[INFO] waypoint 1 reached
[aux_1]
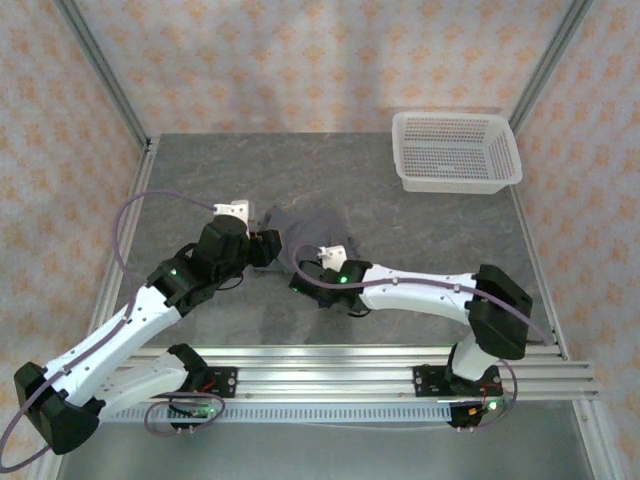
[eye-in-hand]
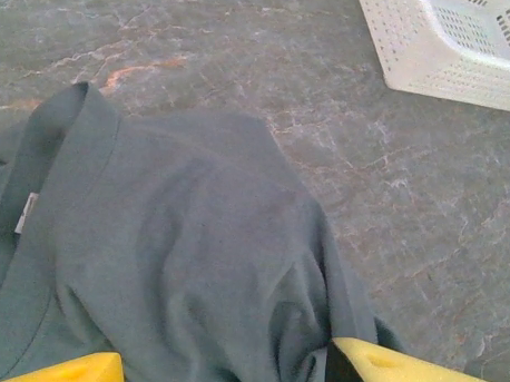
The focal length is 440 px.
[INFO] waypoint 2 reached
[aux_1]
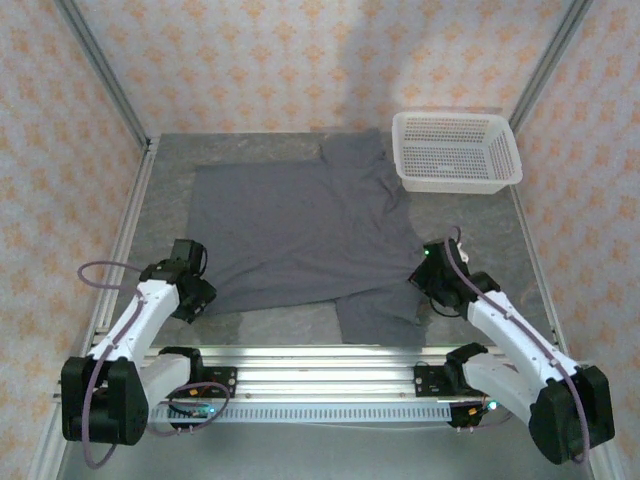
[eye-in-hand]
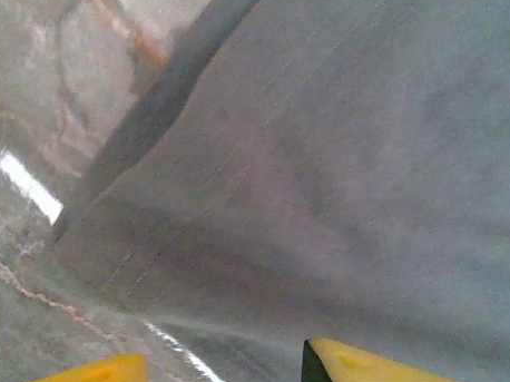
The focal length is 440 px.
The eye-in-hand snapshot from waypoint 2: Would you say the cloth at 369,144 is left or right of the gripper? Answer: right
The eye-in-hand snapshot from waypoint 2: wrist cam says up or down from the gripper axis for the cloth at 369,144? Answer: up
